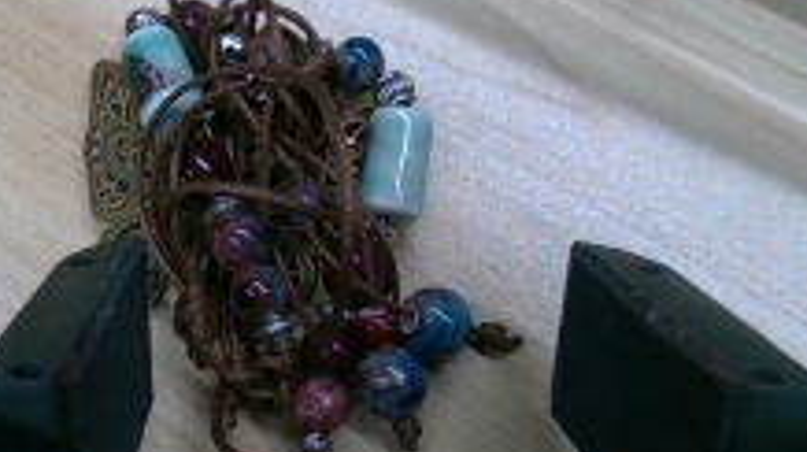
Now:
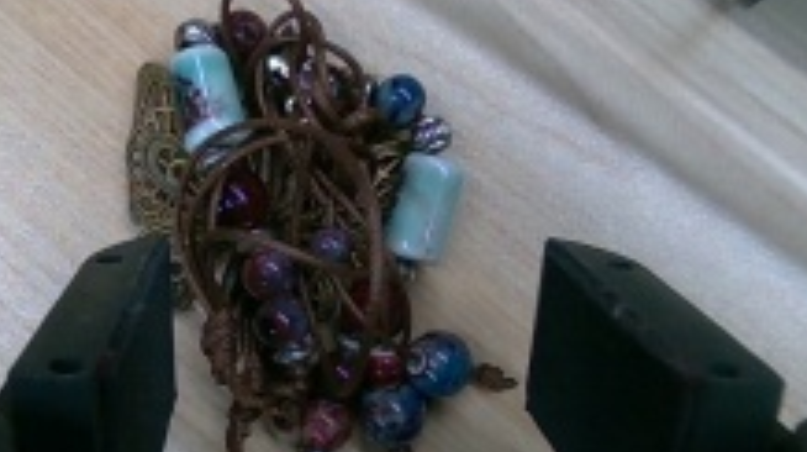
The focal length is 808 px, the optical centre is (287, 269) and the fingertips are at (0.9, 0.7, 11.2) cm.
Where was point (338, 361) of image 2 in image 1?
[327, 333]
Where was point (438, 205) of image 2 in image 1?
[408, 151]
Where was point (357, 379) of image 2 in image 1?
[348, 348]
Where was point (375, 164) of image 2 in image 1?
[339, 121]
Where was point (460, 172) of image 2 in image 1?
[427, 120]
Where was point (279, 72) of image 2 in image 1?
[233, 49]
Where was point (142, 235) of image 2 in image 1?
[110, 235]
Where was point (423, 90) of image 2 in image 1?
[380, 50]
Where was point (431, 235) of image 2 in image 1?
[404, 183]
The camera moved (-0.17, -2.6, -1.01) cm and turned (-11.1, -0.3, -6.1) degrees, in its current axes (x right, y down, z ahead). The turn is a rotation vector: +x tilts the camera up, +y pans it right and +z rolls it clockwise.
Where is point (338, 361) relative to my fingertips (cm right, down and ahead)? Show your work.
Same point in image 1: (327, 333)
Lens distortion: small
Corrected for the turn = (327, 333) rotated by (11.1, 0.3, 6.1) degrees = (333, 180)
Parallax in y = 180 - 361 = -181 px
Pixels from centre = 180 - 269 = -89 px
Depth = (focal length * move down - pixels from centre * move ahead) / parallax = (808 * (-2.6) - (-89) * (-1.01)) / (-181) = (-2100.8 - 89.89) / (-181) = -2190.69 / (-181) = 12.1 cm
Right of the camera = (x - centre x) * depth / focal length = (338 - 287) * 12.1 / 808 = 0.8 cm
Down from the camera = (y - centre y) * depth / focal length = (361 - 269) * 12.1 / 808 = 1.4 cm
From the fingertips = (right, down, depth) - fingertips = (0.8, 1.4, 12.1) - (0.9, 0.7, 11.2) = (-0.1, 0.7, 0.9) cm
If I closed now, would that point be between the fingertips? maybe
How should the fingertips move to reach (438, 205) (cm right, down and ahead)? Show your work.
Same point in image 1: (408, 151)
Lens distortion: small
Corrected for the turn = (408, 151) rotated by (11.1, 0.3, 6.1) degrees = (439, -1)
Parallax in y = -1 - 205 = -206 px
Pixels from centre = -1 - 269 = -270 px
Depth = (focal length * move down - pixels from centre * move ahead) / parallax = (808 * (-2.6) - (-270) * (-1.01)) / (-206) = (-2100.8 - 272.7) / (-206) = -2373.5 / (-206) = 11.5 cm
Right of the camera = (x - centre x) * depth / focal length = (438 - 287) * 11.5 / 808 = 2.1 cm
Down from the camera = (y - centre y) * depth / focal length = (205 - 269) * 11.5 / 808 = -0.9 cm
From the fingertips = (right, down, depth) - fingertips = (2.1, -0.9, 11.5) - (0.9, 0.7, 11.2) = (1.2, -1.6, 0.3) cm
If I closed now, would that point be between the fingertips? maybe
